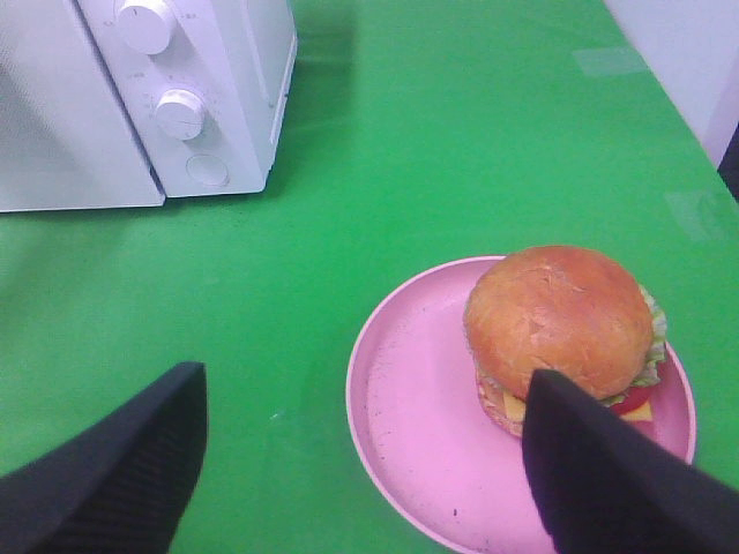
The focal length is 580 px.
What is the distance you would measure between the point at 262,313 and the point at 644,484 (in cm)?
39.1

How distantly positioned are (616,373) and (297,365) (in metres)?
0.22

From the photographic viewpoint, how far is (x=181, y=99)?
1.483 ft

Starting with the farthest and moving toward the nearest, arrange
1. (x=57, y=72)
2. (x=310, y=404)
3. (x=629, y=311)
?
1. (x=57, y=72)
2. (x=310, y=404)
3. (x=629, y=311)

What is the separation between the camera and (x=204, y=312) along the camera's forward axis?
46.3 cm

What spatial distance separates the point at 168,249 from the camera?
0.52 meters

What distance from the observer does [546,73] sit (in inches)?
24.56

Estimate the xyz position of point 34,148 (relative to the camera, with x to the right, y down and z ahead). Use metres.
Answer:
(-0.285, -0.092, 0.494)

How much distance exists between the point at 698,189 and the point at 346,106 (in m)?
0.35

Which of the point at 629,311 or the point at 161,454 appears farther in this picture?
the point at 629,311

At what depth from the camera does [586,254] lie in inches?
12.65

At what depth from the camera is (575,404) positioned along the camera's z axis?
0.10 m

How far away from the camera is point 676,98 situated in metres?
0.59

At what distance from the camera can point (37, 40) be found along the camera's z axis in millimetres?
424

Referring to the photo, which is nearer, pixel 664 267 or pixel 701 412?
pixel 701 412

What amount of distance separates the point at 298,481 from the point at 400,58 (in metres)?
0.50

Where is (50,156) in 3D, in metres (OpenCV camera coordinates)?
(-0.275, -0.086, 0.501)

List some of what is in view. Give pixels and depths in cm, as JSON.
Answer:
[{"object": "pink plate", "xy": [420, 440], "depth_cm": 35.6}, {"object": "burger", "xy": [560, 322], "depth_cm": 29.6}]
